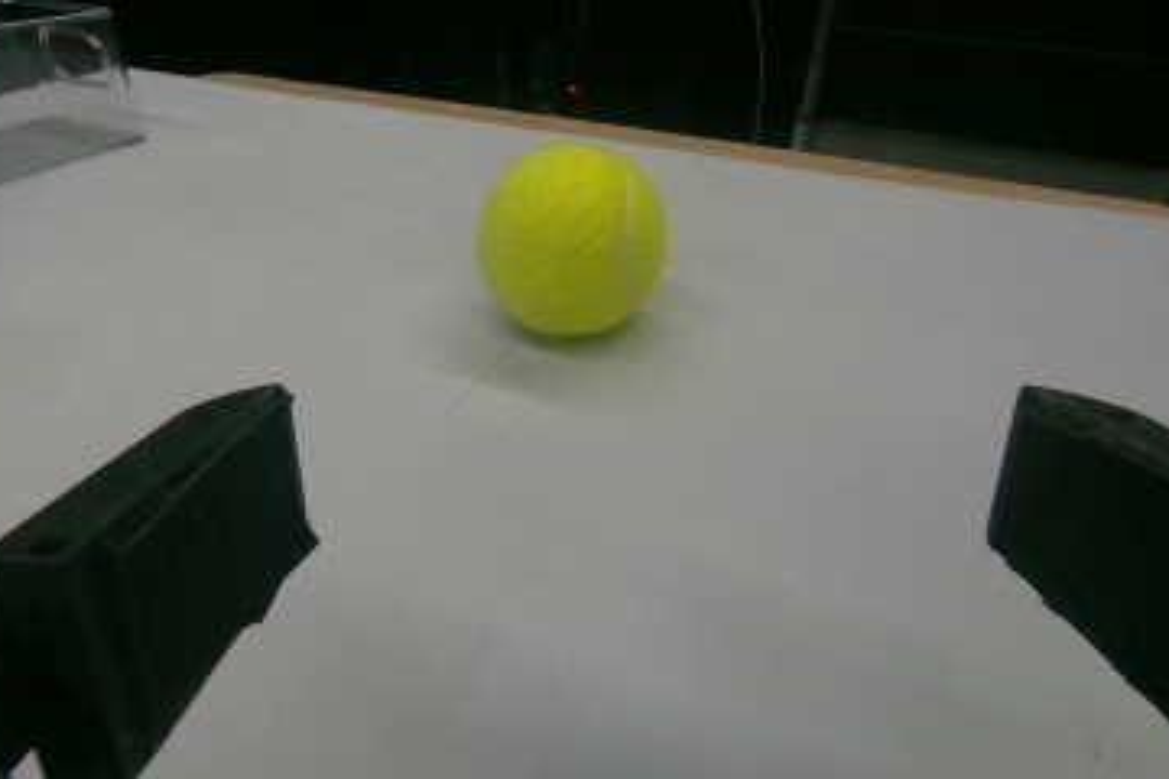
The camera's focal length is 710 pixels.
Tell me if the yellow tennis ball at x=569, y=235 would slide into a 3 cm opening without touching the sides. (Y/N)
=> N.
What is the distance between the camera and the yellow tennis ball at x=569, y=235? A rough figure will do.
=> Approximately 0.22 m.
